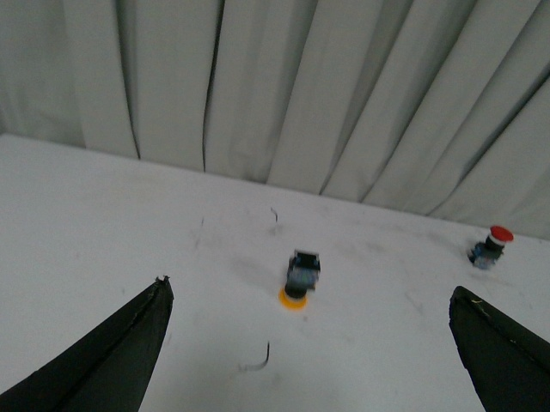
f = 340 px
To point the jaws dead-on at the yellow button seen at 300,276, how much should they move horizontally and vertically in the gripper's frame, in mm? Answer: Right: 21 mm, then down: 205 mm.
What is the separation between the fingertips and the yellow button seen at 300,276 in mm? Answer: 316 mm.
